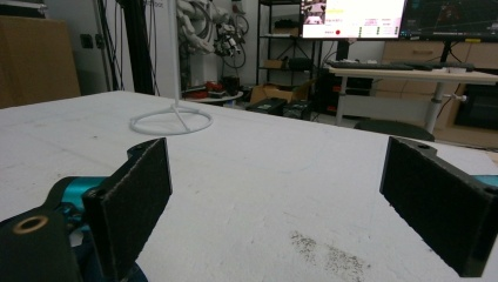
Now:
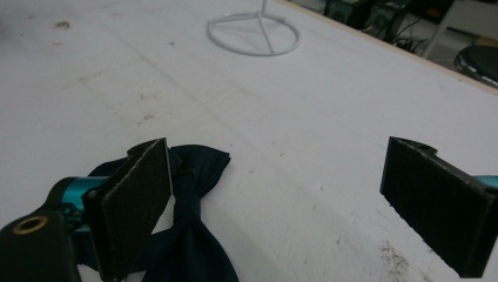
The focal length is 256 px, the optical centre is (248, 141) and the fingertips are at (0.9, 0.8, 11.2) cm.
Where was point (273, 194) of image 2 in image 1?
[189, 220]
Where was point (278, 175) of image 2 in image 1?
[194, 206]
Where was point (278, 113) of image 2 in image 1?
[194, 166]
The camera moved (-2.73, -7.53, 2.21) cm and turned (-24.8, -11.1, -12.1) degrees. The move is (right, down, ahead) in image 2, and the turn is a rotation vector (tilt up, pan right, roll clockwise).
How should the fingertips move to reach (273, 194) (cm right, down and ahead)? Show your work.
Match in image 1: (189, 220)
Lens distortion: small
Without the rotation = (189, 220) rotated by (24.8, 11.1, 12.1) degrees = (238, 98)
Disparity in y = 98 - 194 = -96 px
Pixels from centre = 98 - 141 = -43 px
Depth = (focal length * move down - pixels from centre * move ahead) / disparity = (256 * (-7.53) - (-43) * 2.21) / (-96) = (-1927.68 - (-95.03)) / (-96) = -1832.65 / (-96) = 19.1 cm
Right of the camera = (x - centre x) * depth / focal length = (273 - 248) * 19.1 / 256 = 1.9 cm
Down from the camera = (y - centre y) * depth / focal length = (194 - 141) * 19.1 / 256 = 4.0 cm
Offset = (right, down, depth) - fingertips = (1.9, 4.0, 19.1) - (0.9, 0.8, 11.2) = (1.0, 3.2, 7.9) cm
Between the fingers? no
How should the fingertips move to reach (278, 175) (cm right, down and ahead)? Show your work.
Match in image 1: (194, 206)
Lens distortion: small
Without the rotation = (194, 206) rotated by (24.8, 11.1, 12.1) degrees = (245, 86)
Disparity in y = 86 - 175 = -89 px
Pixels from centre = 86 - 141 = -55 px
Depth = (focal length * move down - pixels from centre * move ahead) / disparity = (256 * (-7.53) - (-55) * 2.21) / (-89) = (-1927.68 - (-121.55)) / (-89) = -1806.13 / (-89) = 20.3 cm
Right of the camera = (x - centre x) * depth / focal length = (278 - 248) * 20.3 / 256 = 2.4 cm
Down from the camera = (y - centre y) * depth / focal length = (175 - 141) * 20.3 / 256 = 2.7 cm
Offset = (right, down, depth) - fingertips = (2.4, 2.7, 20.3) - (0.9, 0.8, 11.2) = (1.5, 1.9, 9.1) cm
Between the fingers? no
